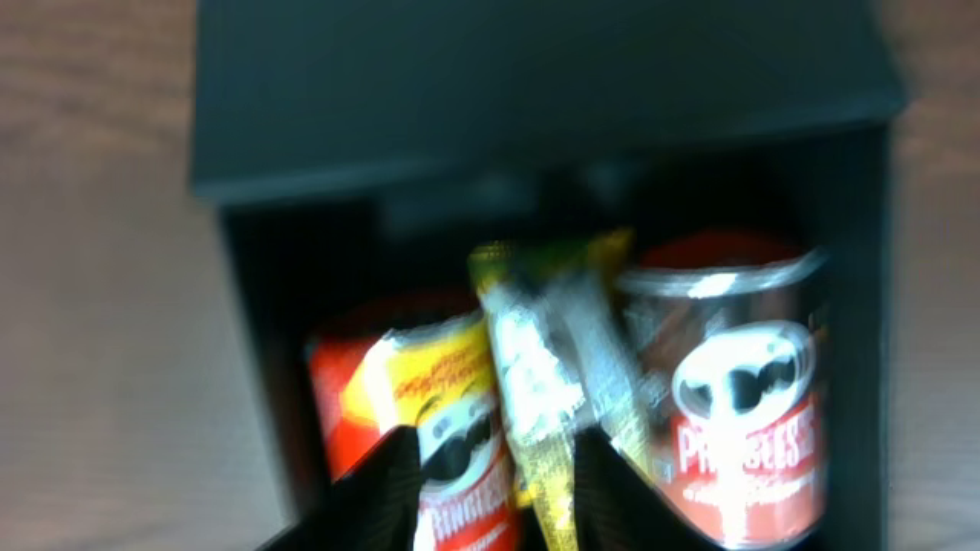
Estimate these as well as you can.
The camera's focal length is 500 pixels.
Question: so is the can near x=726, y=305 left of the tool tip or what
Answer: No

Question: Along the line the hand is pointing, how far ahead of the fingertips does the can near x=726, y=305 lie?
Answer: 67 mm

